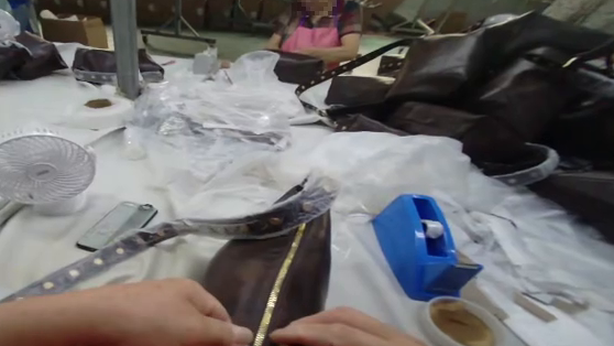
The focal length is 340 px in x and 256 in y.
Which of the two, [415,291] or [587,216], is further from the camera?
[587,216]

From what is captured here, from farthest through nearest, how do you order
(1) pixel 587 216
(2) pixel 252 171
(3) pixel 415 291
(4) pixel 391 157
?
(1) pixel 587 216 > (2) pixel 252 171 > (4) pixel 391 157 > (3) pixel 415 291

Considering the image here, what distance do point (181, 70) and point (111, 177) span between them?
3.352 feet

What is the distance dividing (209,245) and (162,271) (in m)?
0.09

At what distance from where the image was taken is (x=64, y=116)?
2.973ft

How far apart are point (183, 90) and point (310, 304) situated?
0.85 meters

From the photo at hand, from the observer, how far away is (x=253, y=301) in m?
0.29

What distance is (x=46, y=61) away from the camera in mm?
1120

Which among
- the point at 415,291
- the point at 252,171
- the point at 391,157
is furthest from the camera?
the point at 252,171

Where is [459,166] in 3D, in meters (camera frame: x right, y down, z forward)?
(0.274, -0.010, 0.785)

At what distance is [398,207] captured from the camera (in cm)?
69.9

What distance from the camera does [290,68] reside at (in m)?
1.51

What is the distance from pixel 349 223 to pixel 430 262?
157 mm

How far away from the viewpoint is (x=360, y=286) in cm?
55.5

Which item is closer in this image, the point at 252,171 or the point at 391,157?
the point at 391,157

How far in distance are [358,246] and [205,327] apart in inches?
18.87

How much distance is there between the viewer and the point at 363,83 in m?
1.27

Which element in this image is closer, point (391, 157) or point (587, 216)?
point (391, 157)

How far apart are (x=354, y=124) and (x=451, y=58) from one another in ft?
1.11

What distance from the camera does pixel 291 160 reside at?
0.80 metres

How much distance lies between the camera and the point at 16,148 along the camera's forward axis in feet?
1.45

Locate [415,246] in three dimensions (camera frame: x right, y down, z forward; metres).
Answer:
(0.165, 0.158, 0.615)

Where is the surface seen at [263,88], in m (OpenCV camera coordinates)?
(-0.142, -0.351, 1.128)
